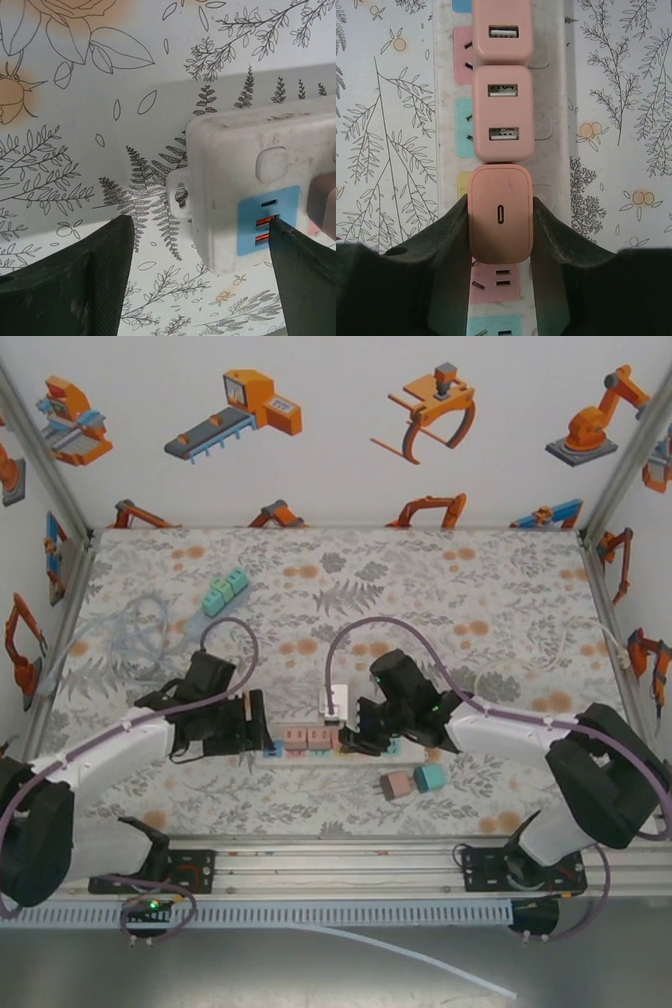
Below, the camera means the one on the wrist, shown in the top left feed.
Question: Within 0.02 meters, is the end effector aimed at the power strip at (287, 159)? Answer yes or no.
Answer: No

